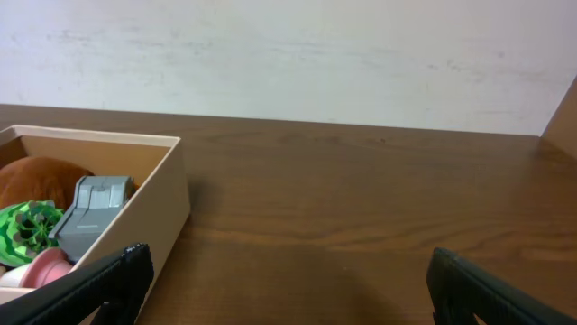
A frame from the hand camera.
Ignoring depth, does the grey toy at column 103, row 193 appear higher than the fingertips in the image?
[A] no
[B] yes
B

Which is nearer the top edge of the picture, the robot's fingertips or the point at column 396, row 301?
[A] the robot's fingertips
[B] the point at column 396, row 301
A

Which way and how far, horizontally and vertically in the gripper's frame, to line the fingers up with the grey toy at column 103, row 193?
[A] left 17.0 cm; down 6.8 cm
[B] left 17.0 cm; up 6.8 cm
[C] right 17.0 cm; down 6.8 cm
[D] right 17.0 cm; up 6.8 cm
A

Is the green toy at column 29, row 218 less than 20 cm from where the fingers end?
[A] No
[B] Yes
A

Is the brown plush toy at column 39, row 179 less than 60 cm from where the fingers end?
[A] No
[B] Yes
B

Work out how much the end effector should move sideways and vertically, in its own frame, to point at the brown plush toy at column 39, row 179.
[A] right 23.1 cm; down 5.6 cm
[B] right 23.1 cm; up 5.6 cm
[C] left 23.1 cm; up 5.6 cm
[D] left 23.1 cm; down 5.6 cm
D

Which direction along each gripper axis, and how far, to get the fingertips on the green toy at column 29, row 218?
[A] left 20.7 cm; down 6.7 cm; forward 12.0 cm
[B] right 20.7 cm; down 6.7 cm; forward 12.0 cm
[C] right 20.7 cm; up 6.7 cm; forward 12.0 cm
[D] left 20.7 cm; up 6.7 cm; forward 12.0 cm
A

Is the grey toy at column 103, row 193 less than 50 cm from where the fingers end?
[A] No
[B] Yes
B

